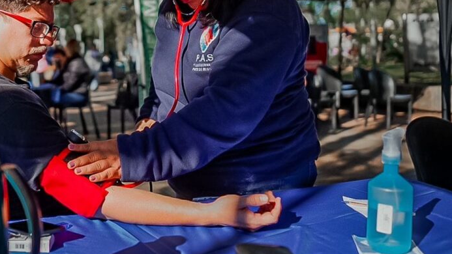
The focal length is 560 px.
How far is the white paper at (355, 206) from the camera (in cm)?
184.7
